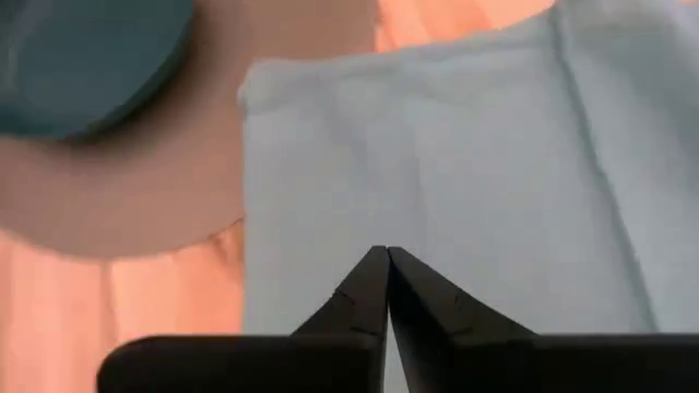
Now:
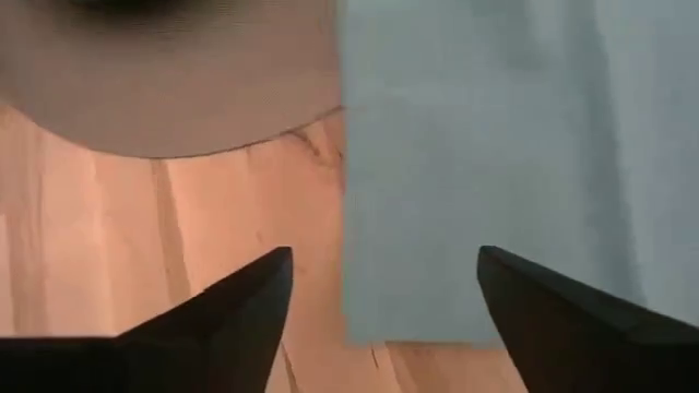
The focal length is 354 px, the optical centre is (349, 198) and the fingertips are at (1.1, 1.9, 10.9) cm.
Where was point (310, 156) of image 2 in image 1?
[220, 259]
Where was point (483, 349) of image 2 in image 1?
out of view
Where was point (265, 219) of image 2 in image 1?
[184, 306]
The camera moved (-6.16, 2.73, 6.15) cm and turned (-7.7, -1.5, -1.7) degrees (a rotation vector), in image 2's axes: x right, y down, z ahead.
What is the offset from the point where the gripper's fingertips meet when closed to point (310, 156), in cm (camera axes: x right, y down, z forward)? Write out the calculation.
Same point in image 1: (220, 259)
Lens distortion: small
Without the rotation = (220, 259) rotated by (7.7, 1.5, 1.7) degrees = (231, 207)
Shift in x = 231 - 310 = -79 px
Pixels from centre = 231 - 349 = -118 px
Depth = (focal length * move right - pixels from centre * move ahead) / shift = (354 * (-6.16) - (-118) * 6.15) / (-79) = (-2180.64 - (-725.7)) / (-79) = -1454.94 / (-79) = 18.4 cm
Right of the camera = (x - centre x) * depth / focal length = (310 - 349) * 18.4 / 354 = -2.0 cm
Down from the camera = (y - centre y) * depth / focal length = (156 - 198) * 18.4 / 354 = -2.2 cm
From the fingertips = (right, down, depth) - fingertips = (-2.0, -2.2, 18.4) - (1.1, 1.9, 10.9) = (-3.1, -4.1, 7.5) cm
Between the fingers? no
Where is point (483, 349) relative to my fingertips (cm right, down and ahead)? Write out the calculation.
Same point in image 1: out of view, so can't triangulate
Depth: about 15.1 cm
Right of the camera = (x - centre x) * depth / focal length = (483 - 349) * 15.1 / 354 = 5.7 cm
Down from the camera = (y - centre y) * depth / focal length = (349 - 198) * 15.1 / 354 = 6.4 cm
From the fingertips = (right, down, depth) - fingertips = (5.7, 6.4, 15.1) - (1.1, 1.9, 10.9) = (4.6, 4.5, 4.2) cm
Between the fingers? no
